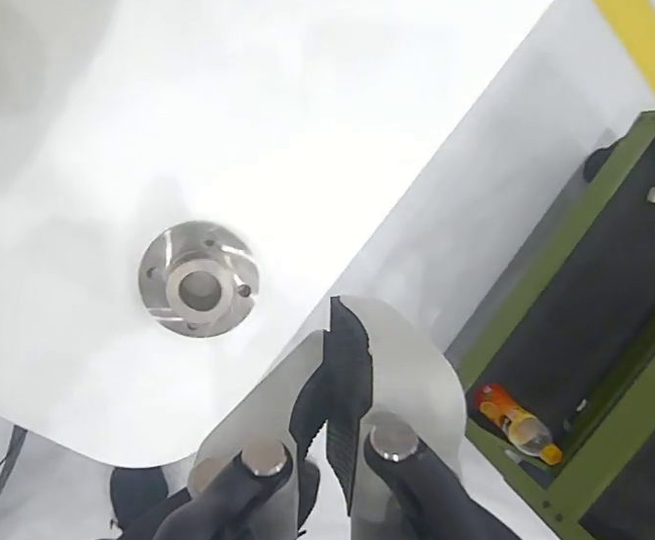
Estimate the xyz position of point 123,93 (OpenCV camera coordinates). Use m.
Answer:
(-0.088, -0.074, 0.209)

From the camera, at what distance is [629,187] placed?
854 millimetres

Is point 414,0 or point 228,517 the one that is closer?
point 228,517

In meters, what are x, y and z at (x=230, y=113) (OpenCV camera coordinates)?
(-0.045, -0.069, 0.221)

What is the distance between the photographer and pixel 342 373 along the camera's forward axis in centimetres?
10.9

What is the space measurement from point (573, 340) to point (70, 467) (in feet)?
3.23

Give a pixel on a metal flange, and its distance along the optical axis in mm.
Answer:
(200, 292), 215 mm

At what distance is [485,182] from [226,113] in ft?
2.60

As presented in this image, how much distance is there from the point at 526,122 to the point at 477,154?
11.7 cm

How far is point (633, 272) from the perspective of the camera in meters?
0.90

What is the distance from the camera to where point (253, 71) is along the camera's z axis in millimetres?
220

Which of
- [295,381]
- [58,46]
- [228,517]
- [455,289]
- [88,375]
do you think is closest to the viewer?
[228,517]

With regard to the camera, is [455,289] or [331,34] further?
[455,289]

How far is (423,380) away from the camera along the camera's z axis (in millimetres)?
97

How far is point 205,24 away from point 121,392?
0.18m

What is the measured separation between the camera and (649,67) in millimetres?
966

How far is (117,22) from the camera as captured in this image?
203 mm

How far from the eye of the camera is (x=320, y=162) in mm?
235
